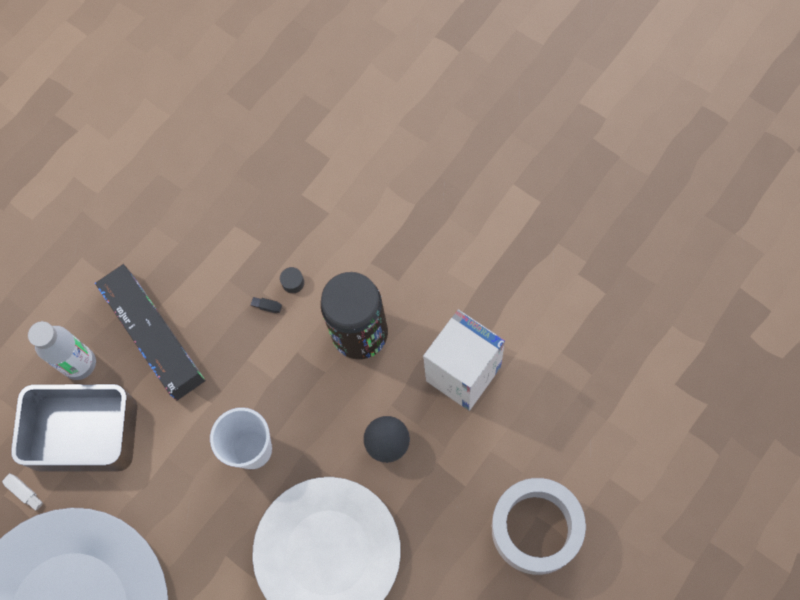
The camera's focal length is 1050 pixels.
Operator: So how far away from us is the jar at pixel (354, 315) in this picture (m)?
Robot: 1.21 meters.
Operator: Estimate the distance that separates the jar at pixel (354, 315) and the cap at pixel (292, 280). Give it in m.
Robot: 0.18 meters.
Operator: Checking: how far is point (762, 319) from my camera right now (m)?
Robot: 1.33 meters.
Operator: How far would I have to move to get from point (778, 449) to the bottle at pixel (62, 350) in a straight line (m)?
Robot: 0.87 meters.
